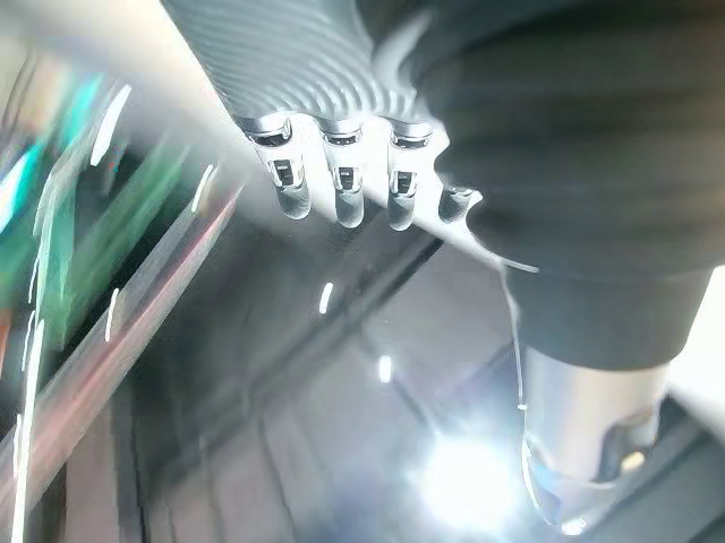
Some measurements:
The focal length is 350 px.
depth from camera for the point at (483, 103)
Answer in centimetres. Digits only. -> 5.6
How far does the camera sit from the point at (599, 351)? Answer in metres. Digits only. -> 0.074
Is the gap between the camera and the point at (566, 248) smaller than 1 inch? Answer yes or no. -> No
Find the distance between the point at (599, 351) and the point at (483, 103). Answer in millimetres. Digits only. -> 54
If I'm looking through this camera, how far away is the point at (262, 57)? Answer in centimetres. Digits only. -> 7.0
